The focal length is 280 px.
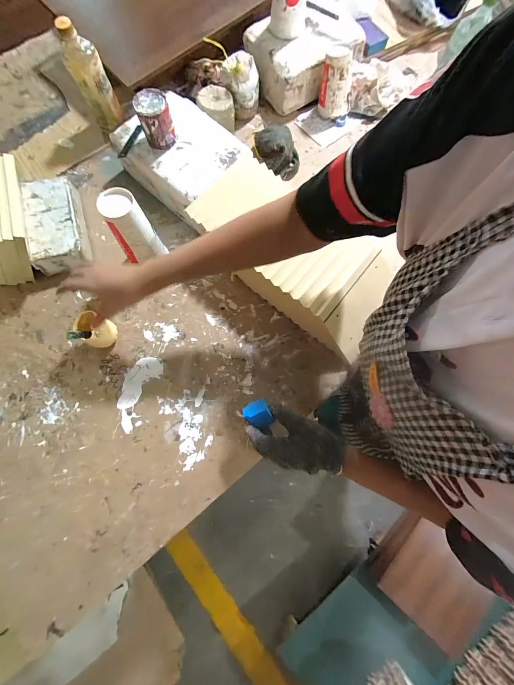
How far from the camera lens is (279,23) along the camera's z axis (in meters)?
0.67

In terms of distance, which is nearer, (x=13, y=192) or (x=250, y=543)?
(x=13, y=192)

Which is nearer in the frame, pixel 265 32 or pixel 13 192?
pixel 13 192

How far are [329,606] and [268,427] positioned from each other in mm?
1087

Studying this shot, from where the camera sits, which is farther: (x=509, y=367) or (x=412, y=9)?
(x=412, y=9)

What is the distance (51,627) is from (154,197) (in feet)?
2.77

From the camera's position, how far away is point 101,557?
18.60 inches

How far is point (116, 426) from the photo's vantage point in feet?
1.75

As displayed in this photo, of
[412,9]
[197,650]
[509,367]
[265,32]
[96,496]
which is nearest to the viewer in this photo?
[509,367]

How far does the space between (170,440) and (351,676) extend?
1263mm

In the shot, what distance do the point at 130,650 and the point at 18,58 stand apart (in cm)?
190.9

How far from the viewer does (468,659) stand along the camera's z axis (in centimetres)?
103.5

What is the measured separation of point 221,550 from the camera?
113.5cm

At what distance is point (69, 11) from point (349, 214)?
3.297 ft

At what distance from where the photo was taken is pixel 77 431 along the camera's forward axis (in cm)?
53.2

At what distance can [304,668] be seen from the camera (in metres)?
1.03

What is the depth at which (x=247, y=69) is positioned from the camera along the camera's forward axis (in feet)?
2.14

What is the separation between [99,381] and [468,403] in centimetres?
59.2

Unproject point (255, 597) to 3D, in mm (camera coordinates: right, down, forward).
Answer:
(-4, 1035, 1127)

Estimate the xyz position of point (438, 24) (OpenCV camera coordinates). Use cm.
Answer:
(53.9, -94.4, 82.4)

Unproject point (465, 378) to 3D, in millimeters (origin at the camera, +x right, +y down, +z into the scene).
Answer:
(163, 29, 218)

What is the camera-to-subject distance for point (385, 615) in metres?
1.06

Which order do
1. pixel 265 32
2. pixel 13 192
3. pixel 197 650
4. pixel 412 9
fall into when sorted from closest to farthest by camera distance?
1. pixel 13 192
2. pixel 265 32
3. pixel 412 9
4. pixel 197 650
